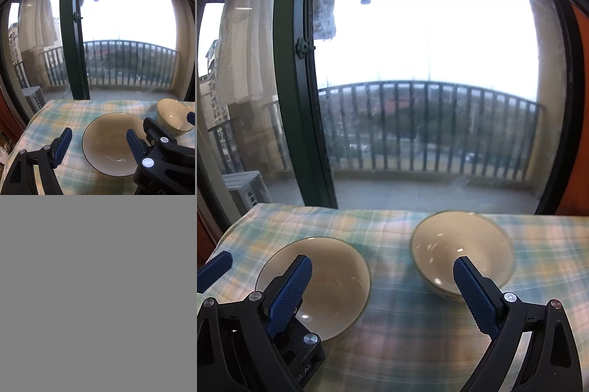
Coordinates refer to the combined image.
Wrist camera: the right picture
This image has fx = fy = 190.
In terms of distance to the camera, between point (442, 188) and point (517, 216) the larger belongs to point (442, 188).
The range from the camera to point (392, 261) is 25 centimetres.
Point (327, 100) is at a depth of 42 centimetres.
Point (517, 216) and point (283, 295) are 38 centimetres apart.
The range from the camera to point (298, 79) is 33 centimetres.
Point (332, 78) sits 38 centimetres from the camera.
